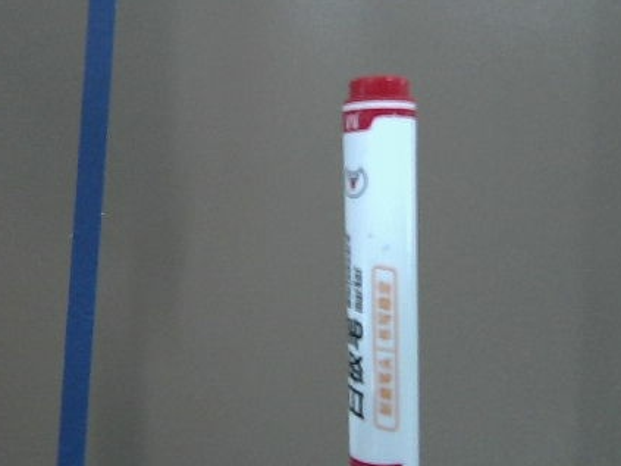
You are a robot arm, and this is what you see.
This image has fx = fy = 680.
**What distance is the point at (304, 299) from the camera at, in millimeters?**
Roughly 272 millimeters.

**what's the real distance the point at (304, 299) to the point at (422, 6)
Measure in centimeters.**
About 12.7 centimeters.

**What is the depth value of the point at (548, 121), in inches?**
11.0 inches from the camera.

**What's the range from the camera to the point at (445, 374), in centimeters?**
About 27.8 centimeters from the camera.

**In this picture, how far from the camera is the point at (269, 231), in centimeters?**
27.1 centimeters from the camera.

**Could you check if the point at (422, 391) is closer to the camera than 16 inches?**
yep

